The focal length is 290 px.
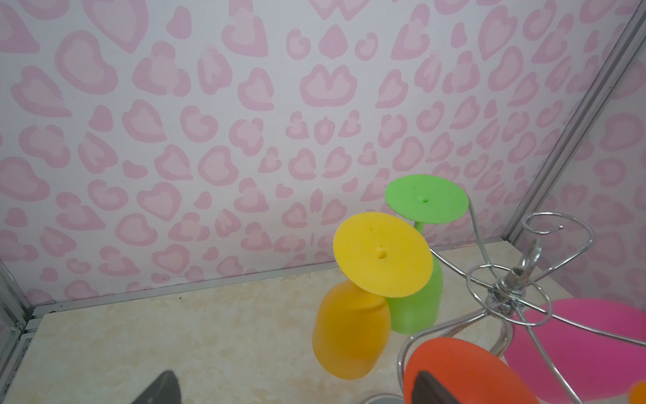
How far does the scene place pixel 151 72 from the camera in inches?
15.96

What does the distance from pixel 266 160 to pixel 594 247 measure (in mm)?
772

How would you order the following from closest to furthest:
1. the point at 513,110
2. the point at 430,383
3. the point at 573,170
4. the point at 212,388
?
the point at 430,383, the point at 212,388, the point at 513,110, the point at 573,170

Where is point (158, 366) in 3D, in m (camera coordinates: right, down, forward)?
(-0.276, 0.258, 0.440)

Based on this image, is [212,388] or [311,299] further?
[311,299]

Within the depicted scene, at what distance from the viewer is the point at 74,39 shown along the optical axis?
1.168 feet

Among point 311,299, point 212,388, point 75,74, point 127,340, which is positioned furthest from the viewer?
point 311,299

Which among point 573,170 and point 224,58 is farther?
point 573,170

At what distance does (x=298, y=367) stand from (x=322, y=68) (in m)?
0.47

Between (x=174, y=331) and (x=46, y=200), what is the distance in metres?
0.30

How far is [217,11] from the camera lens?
0.40m

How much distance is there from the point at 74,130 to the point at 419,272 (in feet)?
1.64

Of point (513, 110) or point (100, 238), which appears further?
point (513, 110)

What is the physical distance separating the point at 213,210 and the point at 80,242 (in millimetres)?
244

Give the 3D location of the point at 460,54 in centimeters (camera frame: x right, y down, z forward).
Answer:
(24.2, -24.5, 56.6)

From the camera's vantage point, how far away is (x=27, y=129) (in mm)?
377

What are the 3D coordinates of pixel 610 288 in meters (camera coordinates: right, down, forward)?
(0.635, 0.184, 0.707)

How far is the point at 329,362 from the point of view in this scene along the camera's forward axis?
0.991 ft

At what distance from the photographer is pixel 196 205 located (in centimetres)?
52.6

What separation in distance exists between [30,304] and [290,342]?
521mm

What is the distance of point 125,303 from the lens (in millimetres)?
524

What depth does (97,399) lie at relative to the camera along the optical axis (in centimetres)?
38.7

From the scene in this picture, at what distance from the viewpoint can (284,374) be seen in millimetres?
467
